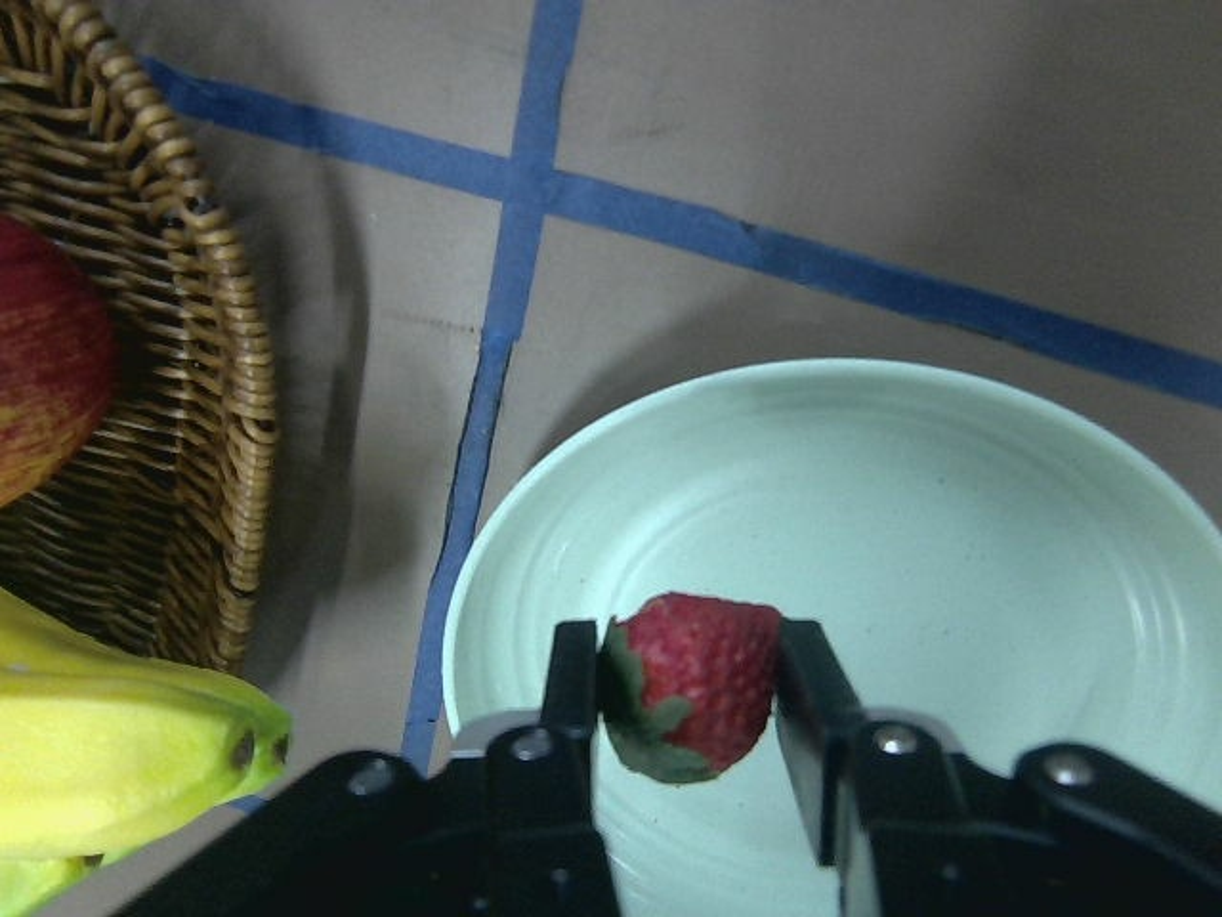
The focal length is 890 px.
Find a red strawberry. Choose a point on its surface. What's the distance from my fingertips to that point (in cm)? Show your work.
Where the fingertips would meet: pixel (690, 672), depth ~ 15.9 cm
Red strawberry: pixel (690, 663), depth ~ 14.0 cm
Ahead = object depth - fingertip depth = 14.0 - 15.9 = -1.9 cm
Right of the fingertips ~ -0.1 cm
Down from the fingertips ~ -0.6 cm
Straight-line distance = sqrt(ahead**2 + right**2 + down**2) = sqrt((-1.9)**2 + (-0.1)**2 + (-0.6)**2) = 2.0 cm
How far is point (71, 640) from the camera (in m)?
0.202
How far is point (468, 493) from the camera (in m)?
0.239
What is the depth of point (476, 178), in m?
0.203
